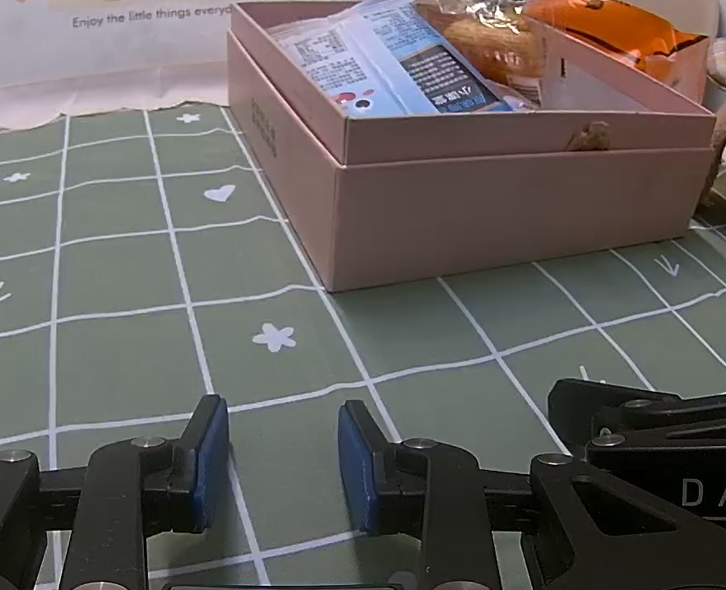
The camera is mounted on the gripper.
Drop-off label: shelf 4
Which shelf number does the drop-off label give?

The drop-off label gives shelf 4.

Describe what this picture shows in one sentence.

A black gripper with blue pads is over a green cloth with white grid lines, facing an open pink box filled with wrapped packets.

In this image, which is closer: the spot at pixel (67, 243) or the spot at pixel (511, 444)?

the spot at pixel (511, 444)

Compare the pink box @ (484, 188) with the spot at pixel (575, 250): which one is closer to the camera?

the pink box @ (484, 188)

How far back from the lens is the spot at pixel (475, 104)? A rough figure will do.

24 cm

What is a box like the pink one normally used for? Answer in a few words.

Storing or holding things

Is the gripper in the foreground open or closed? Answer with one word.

Open

